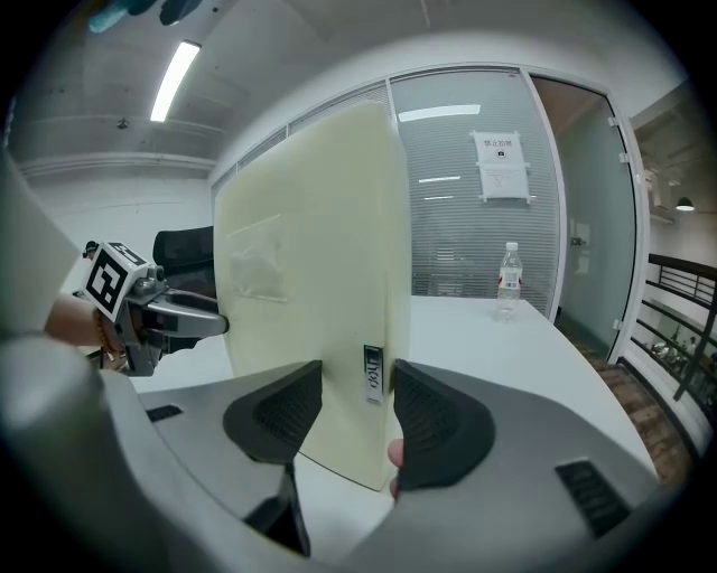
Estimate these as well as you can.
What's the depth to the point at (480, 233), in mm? 933 millimeters
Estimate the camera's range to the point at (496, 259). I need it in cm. 92.1 centimeters
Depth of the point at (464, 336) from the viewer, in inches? 15.0 inches
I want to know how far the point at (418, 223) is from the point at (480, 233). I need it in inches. 16.3 inches
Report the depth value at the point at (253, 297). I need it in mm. 126 millimeters
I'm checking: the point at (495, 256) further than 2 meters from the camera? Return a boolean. false
